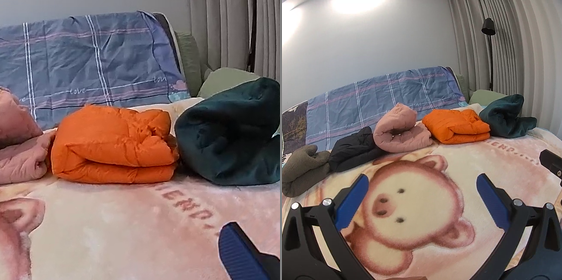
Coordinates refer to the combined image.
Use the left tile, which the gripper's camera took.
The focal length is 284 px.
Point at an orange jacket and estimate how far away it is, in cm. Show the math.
Position in the image: (116, 145)
Endpoints: (53, 141), (177, 149)
Size in the image = √((177 - 53)² + (149 - 141)²) = 124 px
Physical size ≈ 21.5 cm
Distance = focal length × physical size / size in the image = 284 × 21.5 / 124 = 49.2 cm
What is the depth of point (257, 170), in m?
0.411
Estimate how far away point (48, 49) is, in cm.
118.5
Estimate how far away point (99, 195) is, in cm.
43.2
